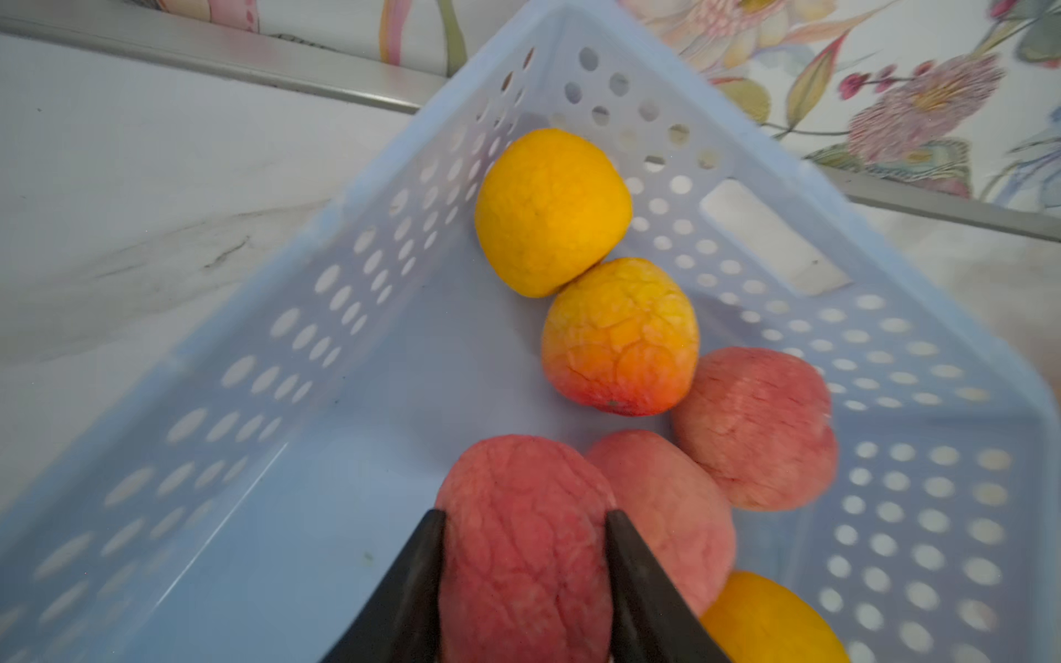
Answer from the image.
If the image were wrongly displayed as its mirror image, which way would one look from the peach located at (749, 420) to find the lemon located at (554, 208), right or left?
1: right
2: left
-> 1
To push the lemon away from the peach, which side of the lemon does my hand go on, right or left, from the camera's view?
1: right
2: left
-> 1
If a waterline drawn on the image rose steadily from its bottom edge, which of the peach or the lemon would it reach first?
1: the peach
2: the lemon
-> 1
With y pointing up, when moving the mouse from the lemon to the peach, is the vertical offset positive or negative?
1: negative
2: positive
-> 1
